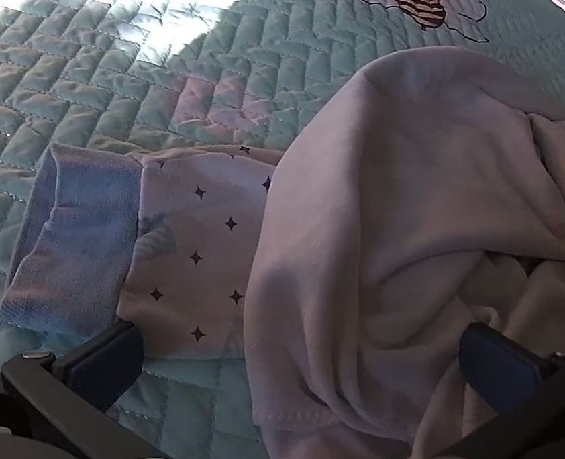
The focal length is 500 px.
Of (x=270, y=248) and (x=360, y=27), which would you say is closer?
(x=270, y=248)

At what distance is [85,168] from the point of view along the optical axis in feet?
0.58

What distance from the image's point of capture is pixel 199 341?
166 mm

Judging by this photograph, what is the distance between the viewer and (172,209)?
0.619ft

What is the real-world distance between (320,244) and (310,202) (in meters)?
0.02

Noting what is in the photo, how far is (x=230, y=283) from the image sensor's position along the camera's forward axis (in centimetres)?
18.3

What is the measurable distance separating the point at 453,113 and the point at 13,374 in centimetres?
22.5

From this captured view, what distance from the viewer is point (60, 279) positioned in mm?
159

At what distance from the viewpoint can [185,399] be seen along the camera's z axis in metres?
0.15

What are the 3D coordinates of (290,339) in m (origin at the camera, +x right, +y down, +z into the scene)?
(0.003, 0.035, 0.156)

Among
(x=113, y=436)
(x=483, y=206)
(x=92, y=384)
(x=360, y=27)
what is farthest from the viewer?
(x=360, y=27)

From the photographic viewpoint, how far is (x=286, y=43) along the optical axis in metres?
0.29

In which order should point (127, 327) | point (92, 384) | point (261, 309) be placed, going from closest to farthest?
point (92, 384) < point (127, 327) < point (261, 309)

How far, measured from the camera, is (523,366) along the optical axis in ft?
0.32

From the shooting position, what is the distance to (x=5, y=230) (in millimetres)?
162

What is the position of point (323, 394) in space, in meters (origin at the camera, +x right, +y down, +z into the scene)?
(0.012, 0.052, 0.150)

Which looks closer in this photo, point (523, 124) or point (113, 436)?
point (113, 436)

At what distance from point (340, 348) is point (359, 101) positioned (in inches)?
4.23

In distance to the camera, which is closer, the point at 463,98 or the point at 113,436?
the point at 113,436

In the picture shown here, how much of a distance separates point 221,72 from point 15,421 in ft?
0.70

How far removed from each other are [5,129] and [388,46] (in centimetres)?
24.9

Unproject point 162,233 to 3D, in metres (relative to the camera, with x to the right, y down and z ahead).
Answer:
(-0.045, 0.002, 0.183)

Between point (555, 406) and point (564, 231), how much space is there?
0.502 ft
